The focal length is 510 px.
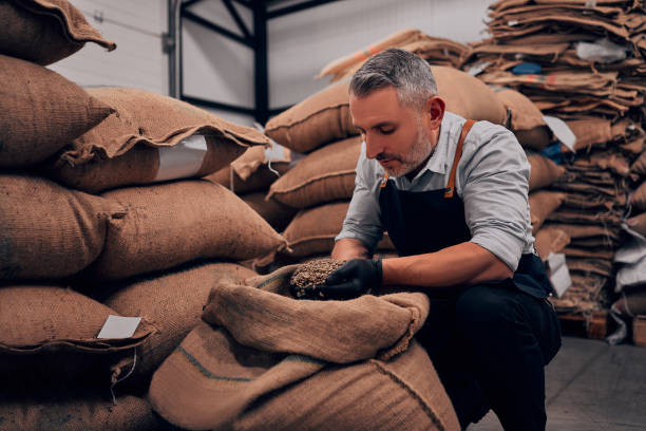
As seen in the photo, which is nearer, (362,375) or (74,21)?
(362,375)

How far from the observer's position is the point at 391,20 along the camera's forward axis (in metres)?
5.23

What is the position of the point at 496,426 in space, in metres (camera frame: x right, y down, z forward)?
(0.53, 0.64, 1.56)

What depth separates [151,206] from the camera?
4.61 ft

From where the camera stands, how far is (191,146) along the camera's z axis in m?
1.52

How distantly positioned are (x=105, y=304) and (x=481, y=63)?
259cm

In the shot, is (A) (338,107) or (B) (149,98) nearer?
(B) (149,98)

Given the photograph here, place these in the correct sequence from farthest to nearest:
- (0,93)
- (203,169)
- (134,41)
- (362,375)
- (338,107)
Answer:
(134,41) > (338,107) > (203,169) > (0,93) > (362,375)

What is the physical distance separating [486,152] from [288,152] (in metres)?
1.67

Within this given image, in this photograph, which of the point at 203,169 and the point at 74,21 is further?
the point at 203,169

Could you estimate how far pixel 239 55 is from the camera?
607cm

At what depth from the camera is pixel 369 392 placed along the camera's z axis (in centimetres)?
89

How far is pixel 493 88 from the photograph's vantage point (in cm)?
267

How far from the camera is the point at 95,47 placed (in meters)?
4.14

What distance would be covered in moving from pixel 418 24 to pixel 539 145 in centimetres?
285

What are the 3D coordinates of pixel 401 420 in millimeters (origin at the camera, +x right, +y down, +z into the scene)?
(137, 359, 889)

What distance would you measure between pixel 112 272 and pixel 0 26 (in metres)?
0.62

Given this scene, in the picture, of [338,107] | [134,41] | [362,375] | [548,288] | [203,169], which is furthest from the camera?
[134,41]

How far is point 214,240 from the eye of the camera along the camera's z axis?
155 cm

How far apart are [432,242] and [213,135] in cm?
75

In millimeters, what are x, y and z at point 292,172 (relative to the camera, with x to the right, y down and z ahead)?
(-144, -204, 2428)

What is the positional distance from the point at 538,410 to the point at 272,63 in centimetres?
573

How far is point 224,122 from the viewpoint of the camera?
1676 millimetres
